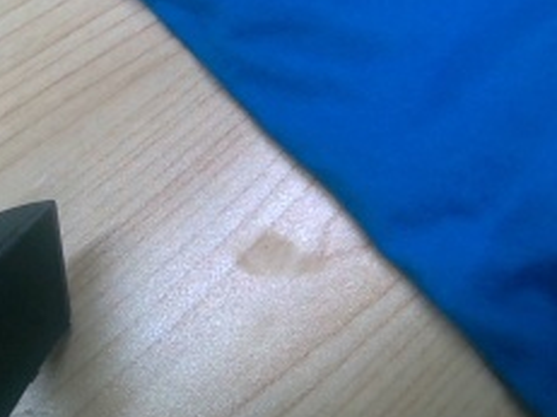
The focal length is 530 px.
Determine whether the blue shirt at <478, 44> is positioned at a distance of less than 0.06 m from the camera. No.
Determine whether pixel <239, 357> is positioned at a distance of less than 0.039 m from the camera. No.
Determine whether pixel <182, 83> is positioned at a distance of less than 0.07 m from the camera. No.
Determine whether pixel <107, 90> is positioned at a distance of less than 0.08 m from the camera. No.
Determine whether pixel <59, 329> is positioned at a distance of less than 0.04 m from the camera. No.
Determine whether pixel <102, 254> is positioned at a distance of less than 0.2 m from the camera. Yes.
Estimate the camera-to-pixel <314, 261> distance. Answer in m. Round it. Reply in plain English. I'd estimate 0.10 m.
